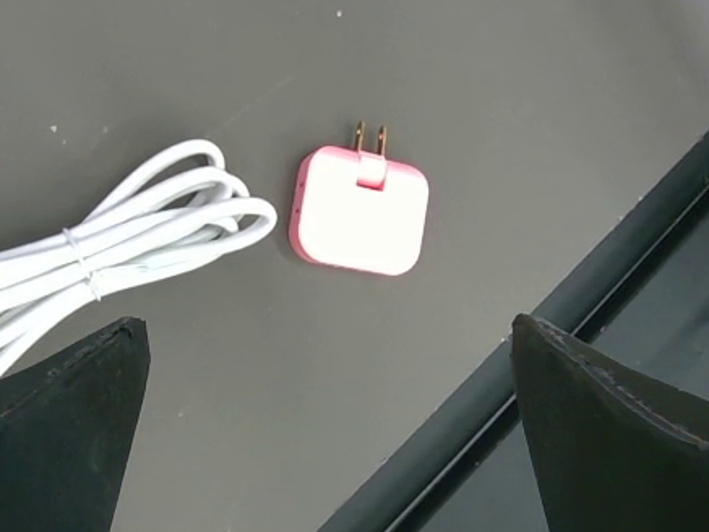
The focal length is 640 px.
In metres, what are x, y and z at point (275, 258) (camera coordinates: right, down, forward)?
(-0.039, -0.004, 0.305)

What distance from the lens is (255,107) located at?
30.0cm

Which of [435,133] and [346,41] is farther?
[435,133]

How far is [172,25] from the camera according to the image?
284 millimetres

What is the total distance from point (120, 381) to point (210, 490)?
186mm

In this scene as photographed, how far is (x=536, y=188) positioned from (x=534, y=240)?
3.0 centimetres

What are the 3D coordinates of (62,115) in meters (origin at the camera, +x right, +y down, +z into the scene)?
(-0.127, -0.065, 0.266)

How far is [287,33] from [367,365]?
0.17m

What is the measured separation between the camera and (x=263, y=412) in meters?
0.30

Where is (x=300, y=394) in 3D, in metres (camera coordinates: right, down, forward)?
(-0.026, 0.063, 0.312)

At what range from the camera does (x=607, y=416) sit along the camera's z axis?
0.10 m

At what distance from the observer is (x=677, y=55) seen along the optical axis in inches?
16.04

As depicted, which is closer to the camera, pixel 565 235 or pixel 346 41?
pixel 346 41

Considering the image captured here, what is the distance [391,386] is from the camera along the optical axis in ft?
1.09

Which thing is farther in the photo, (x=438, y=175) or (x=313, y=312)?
(x=438, y=175)

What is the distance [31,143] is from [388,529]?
262 mm

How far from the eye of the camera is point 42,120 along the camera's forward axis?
0.864 feet

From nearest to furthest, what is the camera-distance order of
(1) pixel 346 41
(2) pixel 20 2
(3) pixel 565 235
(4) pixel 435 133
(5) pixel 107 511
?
(5) pixel 107 511 → (2) pixel 20 2 → (1) pixel 346 41 → (4) pixel 435 133 → (3) pixel 565 235

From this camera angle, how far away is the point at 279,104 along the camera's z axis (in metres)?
0.30

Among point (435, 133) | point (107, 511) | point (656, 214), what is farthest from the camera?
point (656, 214)

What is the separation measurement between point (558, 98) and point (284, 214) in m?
0.18

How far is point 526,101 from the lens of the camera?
0.36 m

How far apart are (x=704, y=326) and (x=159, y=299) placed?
33.8 centimetres
